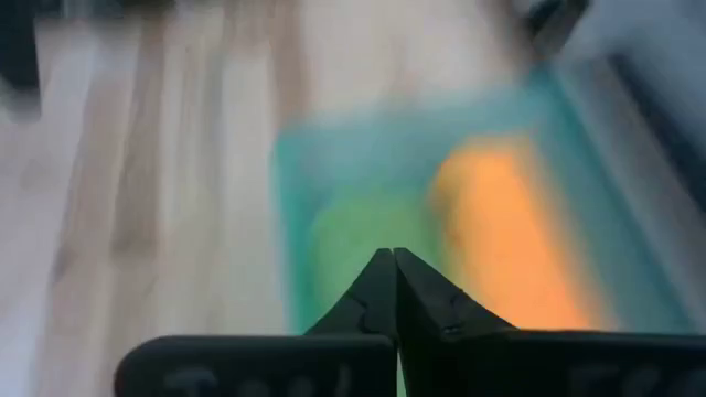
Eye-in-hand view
viewer distance to the green towel seen at (x=342, y=248) (millimeters): 258
depth margin pixel (x=417, y=154) over pixel (x=530, y=240) (millimeters): 80
pixel (x=140, y=324) or pixel (x=536, y=225) farther away: pixel (x=140, y=324)
Distance (the orange towel seen at (x=501, y=238), pixel (x=579, y=180)) (millimeters): 102
greater camera distance (the orange towel seen at (x=501, y=238), pixel (x=0, y=179)): pixel (x=0, y=179)
the green towel seen at (x=342, y=248) → pixel (x=0, y=179) length (millimeters): 306
distance camera to pixel (x=579, y=180) (millimeters): 263
